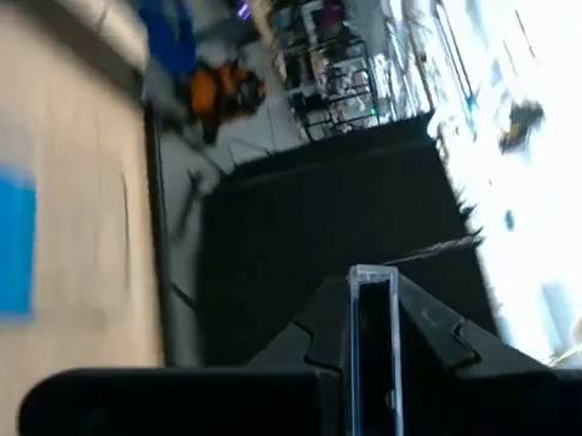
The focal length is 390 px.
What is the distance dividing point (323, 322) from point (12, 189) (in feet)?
1.47

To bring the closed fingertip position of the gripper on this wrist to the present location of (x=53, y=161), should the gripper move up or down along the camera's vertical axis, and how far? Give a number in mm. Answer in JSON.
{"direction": "up", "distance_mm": 88}

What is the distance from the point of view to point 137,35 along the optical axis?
795 millimetres

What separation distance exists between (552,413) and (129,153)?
2.366 ft

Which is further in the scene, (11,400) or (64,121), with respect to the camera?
(64,121)

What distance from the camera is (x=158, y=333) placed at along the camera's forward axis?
2.136ft

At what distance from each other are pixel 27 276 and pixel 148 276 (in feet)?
0.84

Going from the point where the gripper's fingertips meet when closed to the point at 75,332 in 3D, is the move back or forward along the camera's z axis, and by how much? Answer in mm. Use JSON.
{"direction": "forward", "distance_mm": 379}

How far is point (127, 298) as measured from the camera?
596mm

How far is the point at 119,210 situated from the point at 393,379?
610 millimetres

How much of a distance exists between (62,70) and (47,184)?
0.17 metres

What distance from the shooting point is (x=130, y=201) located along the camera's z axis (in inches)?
25.82

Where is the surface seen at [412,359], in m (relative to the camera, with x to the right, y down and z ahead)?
(0.023, 0.027, 0.073)

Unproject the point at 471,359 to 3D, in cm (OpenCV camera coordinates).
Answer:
(2.8, 2.2, 5.9)

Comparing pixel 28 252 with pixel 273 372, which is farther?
pixel 28 252

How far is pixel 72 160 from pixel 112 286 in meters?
0.18

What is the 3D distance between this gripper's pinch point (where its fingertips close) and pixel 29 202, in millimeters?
440

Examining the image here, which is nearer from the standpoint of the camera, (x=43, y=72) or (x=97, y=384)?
(x=97, y=384)

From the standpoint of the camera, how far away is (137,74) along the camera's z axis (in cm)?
76.0

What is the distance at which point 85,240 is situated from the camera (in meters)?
0.54

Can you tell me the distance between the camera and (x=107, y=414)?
38 mm

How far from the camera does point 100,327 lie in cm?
52.8

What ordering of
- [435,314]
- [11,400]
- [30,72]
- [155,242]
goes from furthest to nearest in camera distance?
[155,242] > [30,72] > [11,400] > [435,314]

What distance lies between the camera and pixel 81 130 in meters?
0.58

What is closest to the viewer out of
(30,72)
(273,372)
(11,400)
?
(273,372)

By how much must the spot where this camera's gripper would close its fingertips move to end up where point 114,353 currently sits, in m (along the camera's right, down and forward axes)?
(-0.253, 0.160, 0.435)

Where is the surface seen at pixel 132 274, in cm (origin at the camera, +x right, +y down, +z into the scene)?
(-23.8, 8.6, 62.2)
